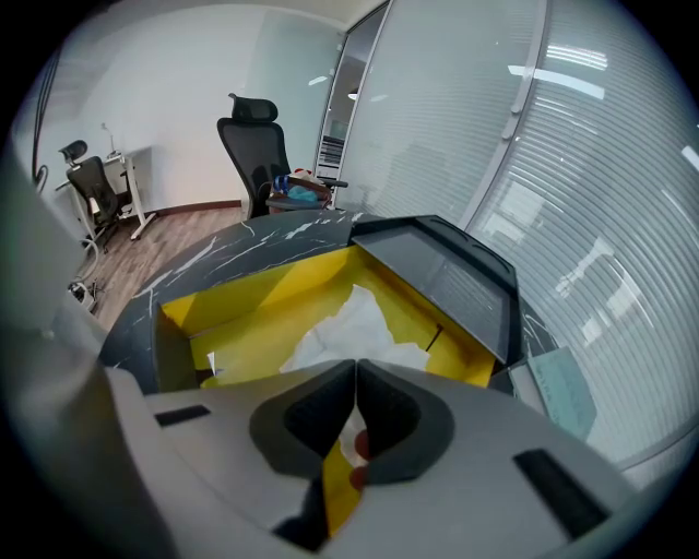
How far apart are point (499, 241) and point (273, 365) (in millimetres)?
621

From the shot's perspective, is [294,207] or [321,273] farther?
[294,207]

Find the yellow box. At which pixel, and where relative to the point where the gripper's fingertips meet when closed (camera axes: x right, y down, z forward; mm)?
(263, 300), offset (-85, -28, 50)

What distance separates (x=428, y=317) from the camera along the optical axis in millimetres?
200

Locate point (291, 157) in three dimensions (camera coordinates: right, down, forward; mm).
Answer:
(-744, -1431, 1662)

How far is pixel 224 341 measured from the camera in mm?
123

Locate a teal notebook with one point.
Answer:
(563,392)

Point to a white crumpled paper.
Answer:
(356, 322)

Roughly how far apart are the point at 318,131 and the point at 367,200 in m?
1.50

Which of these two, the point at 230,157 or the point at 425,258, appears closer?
the point at 425,258

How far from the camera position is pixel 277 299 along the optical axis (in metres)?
0.17

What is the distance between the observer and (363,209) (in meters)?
1.03

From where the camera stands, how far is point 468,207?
45.9 cm

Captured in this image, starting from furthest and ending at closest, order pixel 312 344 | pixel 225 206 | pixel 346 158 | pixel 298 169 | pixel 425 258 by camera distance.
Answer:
pixel 225 206
pixel 346 158
pixel 298 169
pixel 425 258
pixel 312 344

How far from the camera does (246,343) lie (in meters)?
0.13

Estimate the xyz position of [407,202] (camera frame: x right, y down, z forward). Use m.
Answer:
(0.256, -0.343, 0.705)

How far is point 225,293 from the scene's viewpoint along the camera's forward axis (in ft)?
0.40

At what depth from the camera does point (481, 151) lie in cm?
37.7

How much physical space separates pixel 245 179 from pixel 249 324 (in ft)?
2.88

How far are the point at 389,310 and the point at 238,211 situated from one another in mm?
2301
